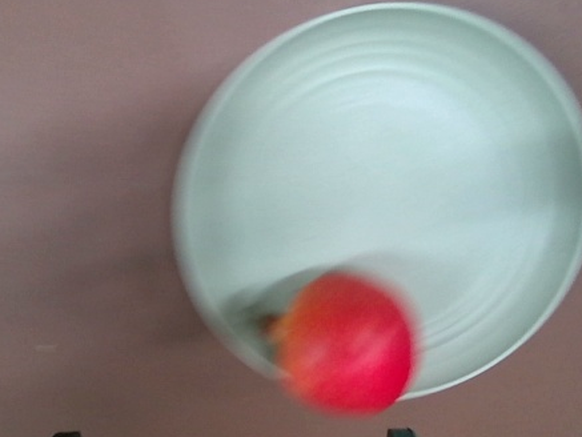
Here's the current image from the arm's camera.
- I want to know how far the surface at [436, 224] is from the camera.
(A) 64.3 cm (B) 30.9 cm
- B
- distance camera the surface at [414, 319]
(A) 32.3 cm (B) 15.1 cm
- A
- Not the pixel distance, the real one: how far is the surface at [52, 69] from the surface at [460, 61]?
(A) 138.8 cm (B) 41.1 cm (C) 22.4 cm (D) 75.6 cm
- C
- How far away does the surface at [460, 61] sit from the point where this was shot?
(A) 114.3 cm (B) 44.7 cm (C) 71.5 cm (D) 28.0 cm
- D
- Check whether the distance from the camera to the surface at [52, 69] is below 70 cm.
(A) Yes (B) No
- A
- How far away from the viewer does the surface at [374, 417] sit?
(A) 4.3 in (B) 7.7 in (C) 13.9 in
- C
